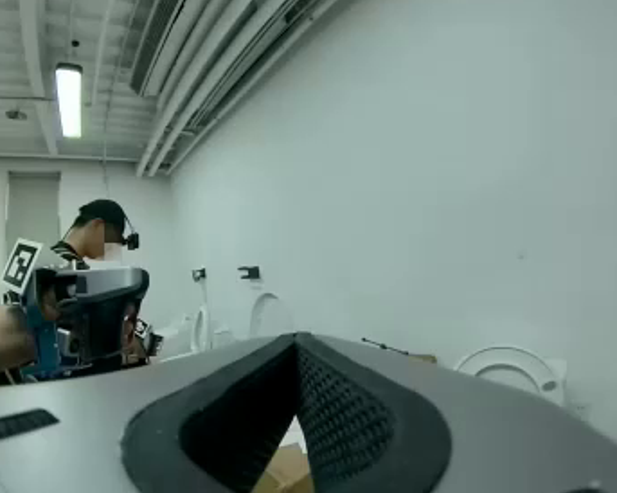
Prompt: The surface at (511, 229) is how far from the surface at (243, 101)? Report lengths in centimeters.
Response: Around 210.1 centimeters.

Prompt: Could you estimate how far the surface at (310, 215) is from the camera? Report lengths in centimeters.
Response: About 161.7 centimeters.

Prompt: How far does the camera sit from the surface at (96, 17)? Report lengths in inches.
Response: It's 44.8 inches away.

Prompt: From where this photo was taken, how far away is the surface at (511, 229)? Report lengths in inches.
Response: The depth is 34.3 inches.

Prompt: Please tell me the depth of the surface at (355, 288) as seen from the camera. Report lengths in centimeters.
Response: Depth: 143.5 centimeters.

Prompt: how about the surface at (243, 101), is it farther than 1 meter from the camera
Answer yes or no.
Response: yes

